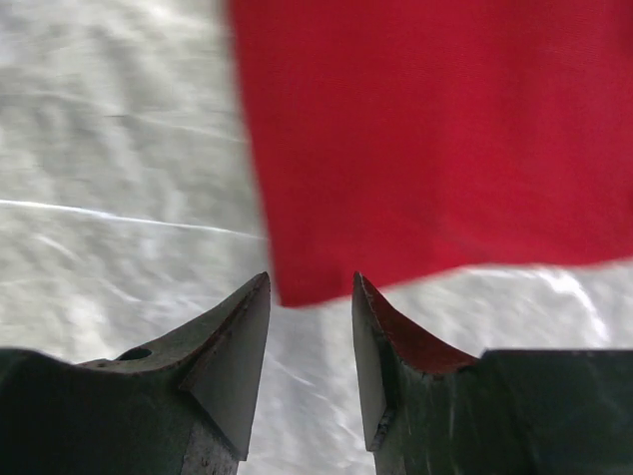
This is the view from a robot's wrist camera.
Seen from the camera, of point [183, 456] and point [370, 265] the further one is point [370, 265].
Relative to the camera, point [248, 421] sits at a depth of 112 mm.
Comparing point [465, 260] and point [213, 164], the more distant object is point [465, 260].
